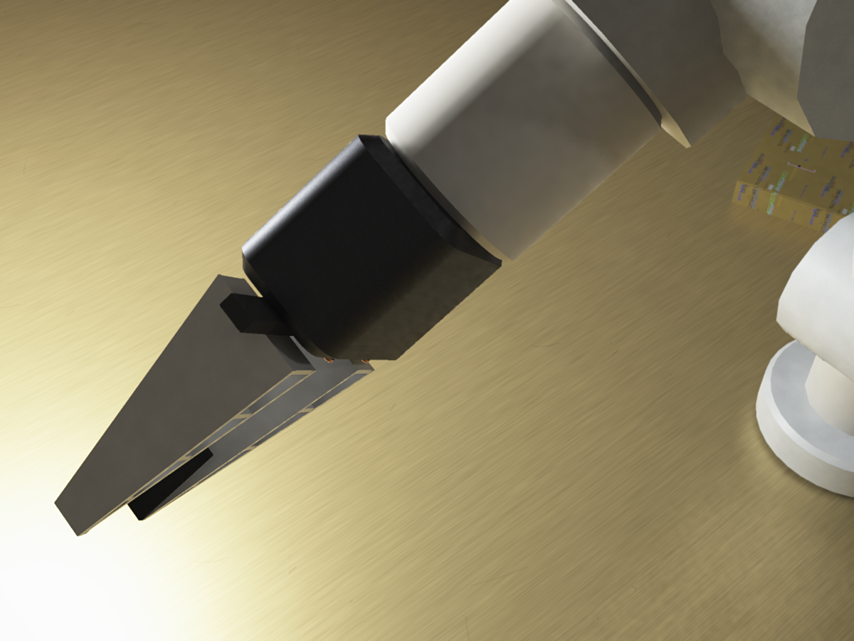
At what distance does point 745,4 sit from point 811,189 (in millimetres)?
779

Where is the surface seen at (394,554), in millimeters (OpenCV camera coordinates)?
(-23, 162, 782)

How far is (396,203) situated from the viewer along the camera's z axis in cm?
33.2

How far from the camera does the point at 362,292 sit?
1.097 feet

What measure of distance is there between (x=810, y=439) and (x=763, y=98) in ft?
1.759

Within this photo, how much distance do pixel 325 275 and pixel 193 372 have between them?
56 millimetres

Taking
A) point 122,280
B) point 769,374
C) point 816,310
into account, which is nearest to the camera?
point 816,310

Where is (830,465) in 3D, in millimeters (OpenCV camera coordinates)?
(288, 103, 803)

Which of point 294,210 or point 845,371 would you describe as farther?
point 845,371

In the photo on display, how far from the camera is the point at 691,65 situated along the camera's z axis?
0.320 meters

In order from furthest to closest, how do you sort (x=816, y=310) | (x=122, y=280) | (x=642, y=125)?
(x=122, y=280), (x=816, y=310), (x=642, y=125)

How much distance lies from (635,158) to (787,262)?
0.189 m

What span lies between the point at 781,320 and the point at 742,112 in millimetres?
419

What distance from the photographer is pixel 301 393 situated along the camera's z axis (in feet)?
1.315

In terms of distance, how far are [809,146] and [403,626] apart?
0.628 m

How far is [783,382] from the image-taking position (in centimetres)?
85.1

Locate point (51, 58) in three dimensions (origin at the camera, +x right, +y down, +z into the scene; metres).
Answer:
(-0.405, -0.283, 1.215)

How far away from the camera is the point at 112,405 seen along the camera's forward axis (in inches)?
34.37

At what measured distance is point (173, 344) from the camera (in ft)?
1.175

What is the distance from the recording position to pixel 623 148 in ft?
1.130

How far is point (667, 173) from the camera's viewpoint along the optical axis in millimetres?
1086
